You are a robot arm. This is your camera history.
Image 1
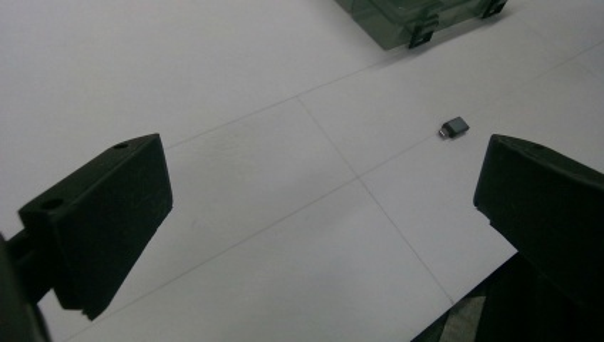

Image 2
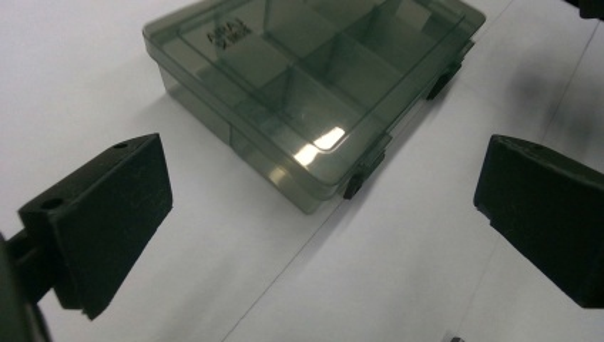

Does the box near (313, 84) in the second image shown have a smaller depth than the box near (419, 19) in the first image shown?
yes
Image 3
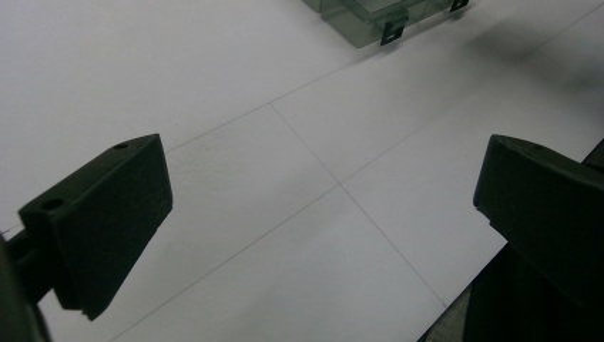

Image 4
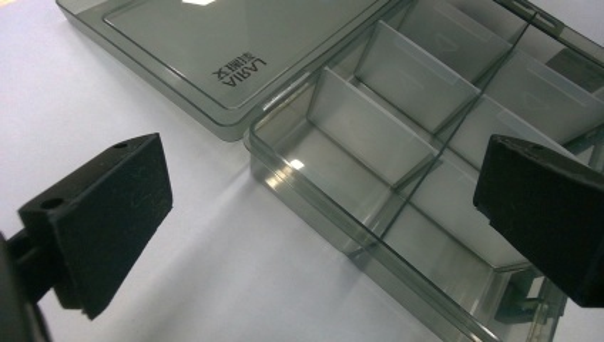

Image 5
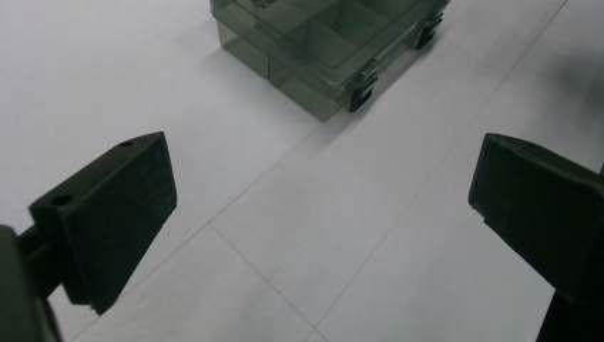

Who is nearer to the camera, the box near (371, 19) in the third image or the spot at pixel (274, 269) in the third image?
the spot at pixel (274, 269) in the third image
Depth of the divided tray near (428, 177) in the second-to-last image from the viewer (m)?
approximately 0.142 meters
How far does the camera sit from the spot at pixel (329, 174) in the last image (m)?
approximately 0.232 meters
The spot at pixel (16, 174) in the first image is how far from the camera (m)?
approximately 0.210 meters
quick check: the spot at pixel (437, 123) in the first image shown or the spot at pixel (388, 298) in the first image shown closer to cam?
the spot at pixel (388, 298) in the first image shown
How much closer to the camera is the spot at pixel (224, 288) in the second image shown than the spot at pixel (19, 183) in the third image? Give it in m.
0.046 meters
